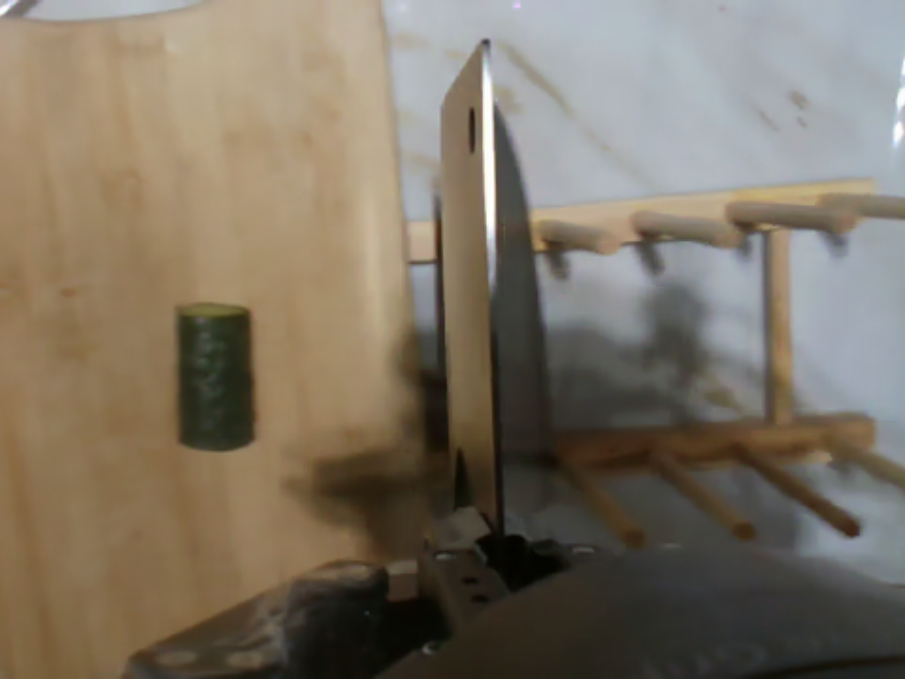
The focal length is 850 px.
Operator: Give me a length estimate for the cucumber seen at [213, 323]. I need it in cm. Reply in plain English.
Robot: around 6.5 cm
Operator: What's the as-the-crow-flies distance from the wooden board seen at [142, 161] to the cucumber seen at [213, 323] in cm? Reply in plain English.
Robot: Roughly 8.4 cm in a straight line.
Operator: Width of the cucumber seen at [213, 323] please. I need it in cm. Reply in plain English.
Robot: Probably around 3.2 cm.
